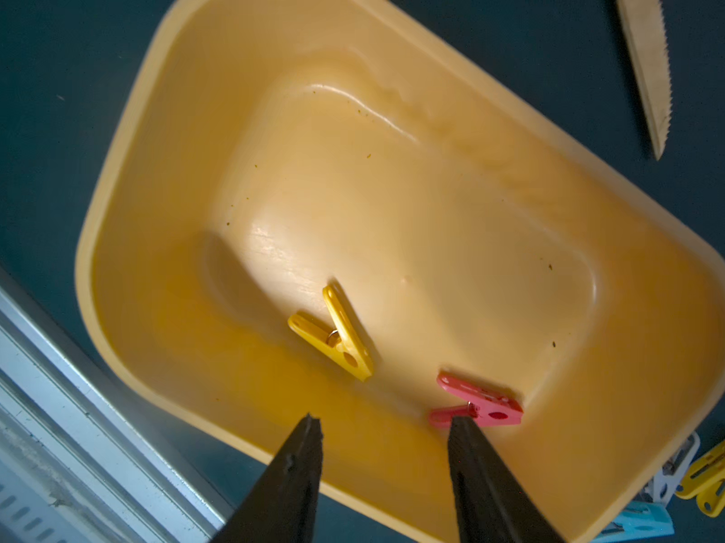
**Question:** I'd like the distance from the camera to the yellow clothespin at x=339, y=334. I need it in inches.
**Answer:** 7.1 inches

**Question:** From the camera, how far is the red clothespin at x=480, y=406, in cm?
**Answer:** 18.9 centimetres

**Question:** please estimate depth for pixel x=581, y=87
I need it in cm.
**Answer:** 15.9 centimetres

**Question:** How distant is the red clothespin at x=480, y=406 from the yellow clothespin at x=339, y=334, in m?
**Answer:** 0.098 metres

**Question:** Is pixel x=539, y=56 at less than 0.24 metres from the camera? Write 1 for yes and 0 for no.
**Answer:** 1

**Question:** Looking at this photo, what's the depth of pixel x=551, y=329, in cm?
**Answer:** 18.5 centimetres

